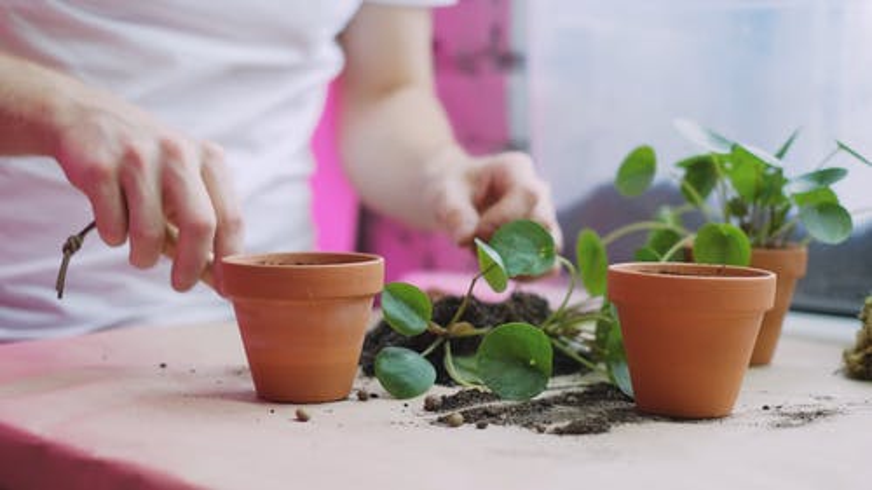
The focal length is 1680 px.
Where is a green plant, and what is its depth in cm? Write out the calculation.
Position in the image: (501, 342)
Edge pixels: (379, 353), (609, 316)
Apparent size = √((609 - 379)² + (353 - 316)²) = 233 px
True size ≈ 17.0 cm
Depth = focal length × true size / apparent size = 1680 × 17.0 / 233 = 122.6 cm
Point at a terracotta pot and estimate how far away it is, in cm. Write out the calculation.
Position in the image: (689, 332)
Edge pixels: (681, 415), (696, 264)
Apparent size = √((696 - 681)² + (415 - 264)²) = 152 px
True size ≈ 10.5 cm
Depth = focal length × true size / apparent size = 1680 × 10.5 / 152 = 116.1 cm
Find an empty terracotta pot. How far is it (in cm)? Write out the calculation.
Position in the image: (302, 319)
Edge pixels: (300, 401), (304, 253)
Apparent size = √((304 - 300)² + (401 - 253)²) = 148 px
True size ≈ 10.5 cm
Depth = focal length × true size / apparent size = 1680 × 10.5 / 148 = 119.2 cm
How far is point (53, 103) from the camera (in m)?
1.29
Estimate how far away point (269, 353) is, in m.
1.20
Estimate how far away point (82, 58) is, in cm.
159.6
